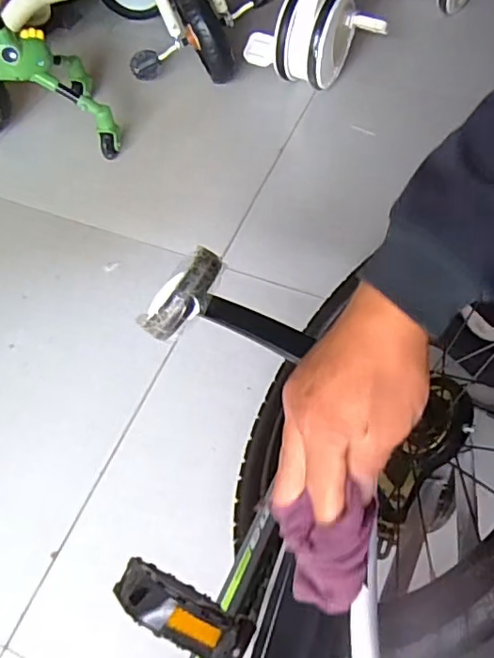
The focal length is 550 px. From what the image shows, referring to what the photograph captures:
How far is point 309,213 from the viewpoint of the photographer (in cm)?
102.7

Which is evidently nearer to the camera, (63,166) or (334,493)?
(334,493)

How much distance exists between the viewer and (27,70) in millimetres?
976

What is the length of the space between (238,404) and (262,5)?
84.7cm

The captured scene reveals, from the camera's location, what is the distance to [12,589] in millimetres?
752

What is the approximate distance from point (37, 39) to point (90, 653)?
95.9 centimetres

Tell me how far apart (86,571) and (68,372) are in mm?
286

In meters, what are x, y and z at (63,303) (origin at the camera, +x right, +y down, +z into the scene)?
(-0.305, -0.049, 0.935)

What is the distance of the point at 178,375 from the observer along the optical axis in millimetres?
858

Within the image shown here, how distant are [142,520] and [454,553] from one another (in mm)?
393

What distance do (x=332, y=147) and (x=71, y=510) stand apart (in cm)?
79.8

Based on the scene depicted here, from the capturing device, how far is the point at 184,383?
0.86 m

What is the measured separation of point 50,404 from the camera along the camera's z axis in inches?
34.35

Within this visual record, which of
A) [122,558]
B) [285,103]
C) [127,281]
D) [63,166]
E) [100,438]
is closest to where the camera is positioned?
[122,558]

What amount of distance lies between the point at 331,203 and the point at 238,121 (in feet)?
1.05

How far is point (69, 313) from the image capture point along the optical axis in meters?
0.93

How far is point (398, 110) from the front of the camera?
1127 mm

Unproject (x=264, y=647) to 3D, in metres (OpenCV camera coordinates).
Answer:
(0.013, 0.209, 0.404)

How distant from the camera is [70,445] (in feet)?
2.76

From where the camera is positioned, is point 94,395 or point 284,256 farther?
point 284,256

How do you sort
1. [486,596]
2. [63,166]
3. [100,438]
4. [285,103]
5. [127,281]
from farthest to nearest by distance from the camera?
[285,103], [63,166], [127,281], [100,438], [486,596]

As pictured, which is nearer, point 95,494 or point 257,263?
point 95,494

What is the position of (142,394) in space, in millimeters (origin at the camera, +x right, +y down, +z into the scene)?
(-155, 91, 853)
